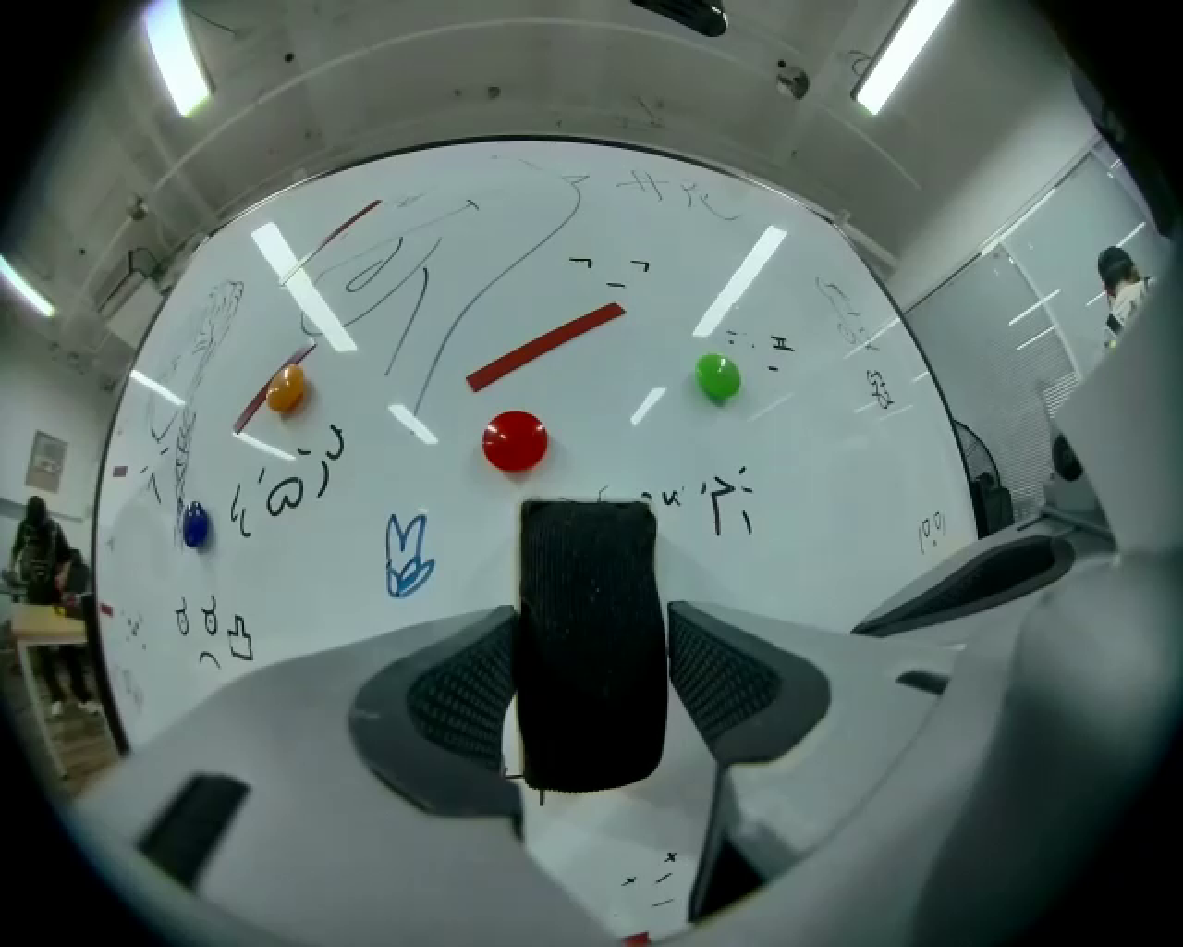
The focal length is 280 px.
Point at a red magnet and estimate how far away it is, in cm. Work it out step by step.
Location: (514, 435)
Edge pixels: (483, 441), (548, 441)
Apparent size = 548 - 483 = 65 px
Actual size: about 2.9 cm
Depth = focal length * actual size / apparent size = 280 * 2.9 / 65 = 12.5 cm
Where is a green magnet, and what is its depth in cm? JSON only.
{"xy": [716, 372], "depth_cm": 15.0}
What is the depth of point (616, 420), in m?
0.143
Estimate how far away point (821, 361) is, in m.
0.192
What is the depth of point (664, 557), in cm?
12.9
